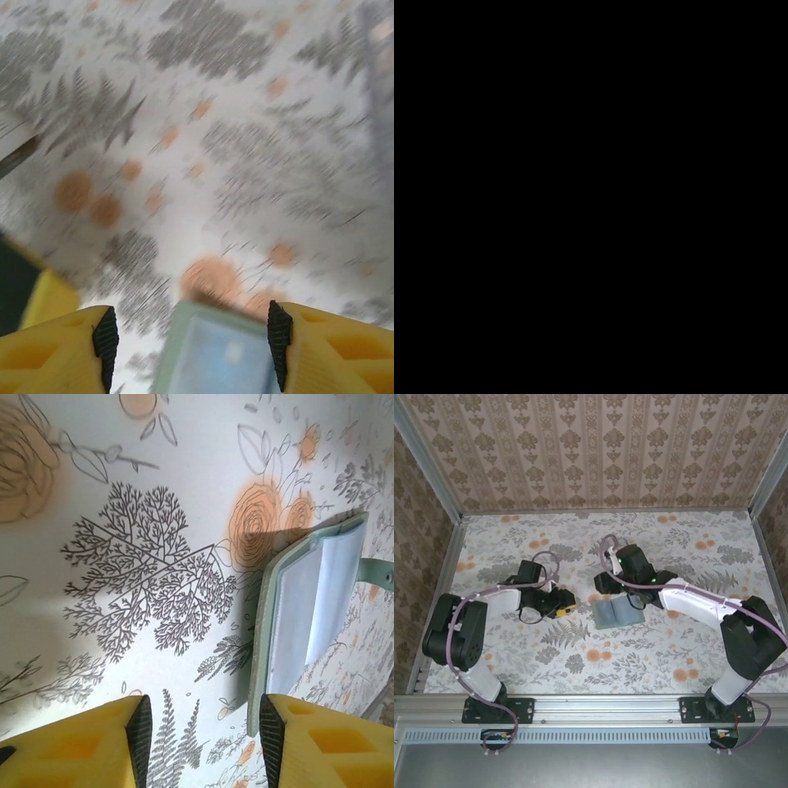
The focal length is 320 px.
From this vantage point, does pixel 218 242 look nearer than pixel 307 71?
Yes

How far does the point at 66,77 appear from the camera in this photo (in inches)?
13.03

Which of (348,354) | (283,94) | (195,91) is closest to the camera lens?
(348,354)

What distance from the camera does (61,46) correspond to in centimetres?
35.0

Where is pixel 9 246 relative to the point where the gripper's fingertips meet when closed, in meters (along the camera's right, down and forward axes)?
(-0.093, -0.011, 0.064)

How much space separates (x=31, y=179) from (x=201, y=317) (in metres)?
0.21

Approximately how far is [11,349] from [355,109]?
0.801ft

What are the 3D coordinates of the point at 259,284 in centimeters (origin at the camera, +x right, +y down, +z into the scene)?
(4.0, 5.8, 21.1)

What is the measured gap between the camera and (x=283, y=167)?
0.762 ft

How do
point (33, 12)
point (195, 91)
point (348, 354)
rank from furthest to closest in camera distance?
point (33, 12)
point (195, 91)
point (348, 354)

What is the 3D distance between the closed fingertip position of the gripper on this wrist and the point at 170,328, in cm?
13.1

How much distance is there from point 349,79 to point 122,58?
20.8 cm

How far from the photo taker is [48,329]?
0.241 ft

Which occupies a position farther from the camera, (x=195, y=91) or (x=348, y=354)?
(x=195, y=91)

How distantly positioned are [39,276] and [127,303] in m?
0.08

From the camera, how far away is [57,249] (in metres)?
0.26

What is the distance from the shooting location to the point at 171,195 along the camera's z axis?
25.1 cm

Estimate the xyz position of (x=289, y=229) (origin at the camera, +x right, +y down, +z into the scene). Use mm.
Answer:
(62, 22, 217)

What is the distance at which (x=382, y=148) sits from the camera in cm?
21.7

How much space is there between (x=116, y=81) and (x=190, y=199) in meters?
0.15

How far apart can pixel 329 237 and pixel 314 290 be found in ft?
0.12

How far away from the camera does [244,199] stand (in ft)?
0.76

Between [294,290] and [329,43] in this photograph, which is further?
[329,43]

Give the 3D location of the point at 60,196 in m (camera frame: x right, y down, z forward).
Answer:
(-0.122, 0.000, 0.281)

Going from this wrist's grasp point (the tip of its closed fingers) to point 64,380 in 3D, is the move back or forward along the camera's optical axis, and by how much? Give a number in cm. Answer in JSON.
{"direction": "back", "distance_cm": 3.6}

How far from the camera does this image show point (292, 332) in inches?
2.98

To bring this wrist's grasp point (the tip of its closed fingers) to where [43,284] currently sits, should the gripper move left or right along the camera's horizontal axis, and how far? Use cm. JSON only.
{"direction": "left", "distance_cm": 7.9}
